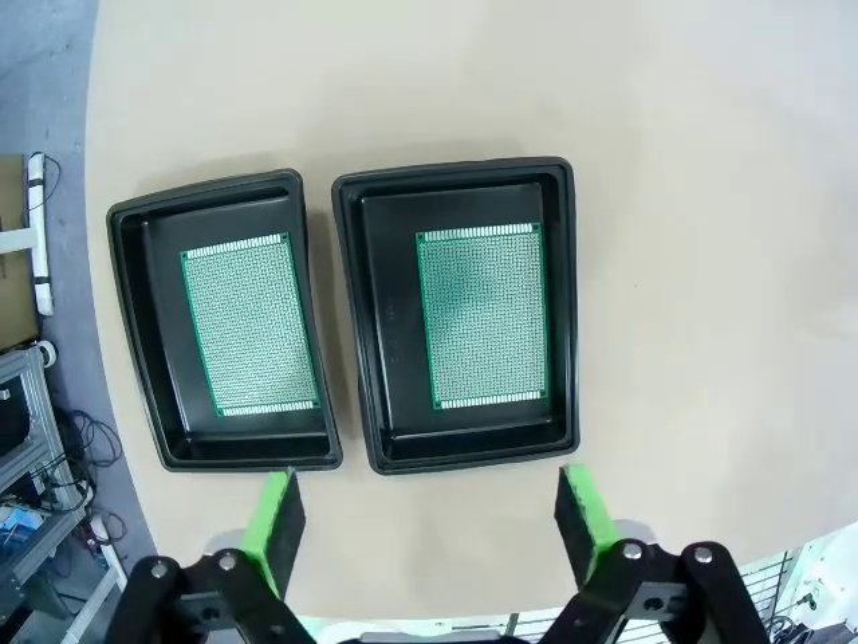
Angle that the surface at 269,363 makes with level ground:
2°
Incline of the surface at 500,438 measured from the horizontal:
80°
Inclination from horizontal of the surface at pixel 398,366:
1°
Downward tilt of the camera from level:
76°
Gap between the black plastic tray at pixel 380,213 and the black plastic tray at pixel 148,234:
0.6 inches
